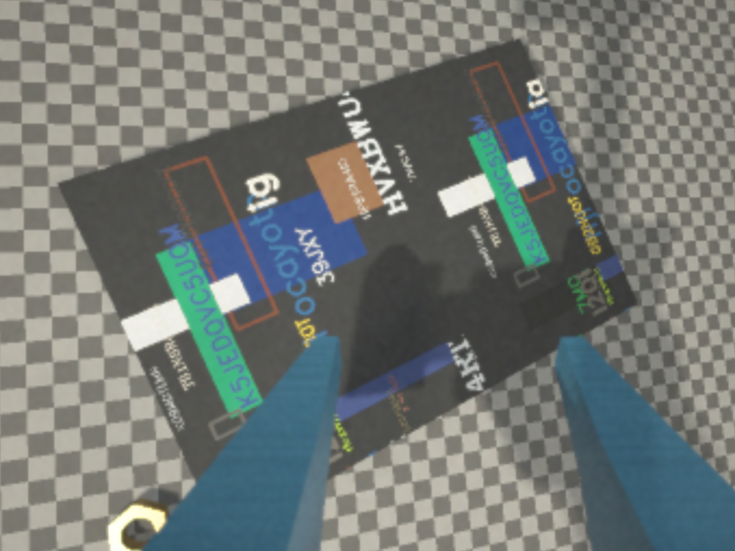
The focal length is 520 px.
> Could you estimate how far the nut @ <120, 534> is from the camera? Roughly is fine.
21 centimetres
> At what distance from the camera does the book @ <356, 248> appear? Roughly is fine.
22 centimetres
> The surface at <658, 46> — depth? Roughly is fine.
30 centimetres
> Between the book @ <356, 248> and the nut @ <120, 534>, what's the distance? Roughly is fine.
14 centimetres
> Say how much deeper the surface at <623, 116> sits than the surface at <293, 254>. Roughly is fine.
8 centimetres
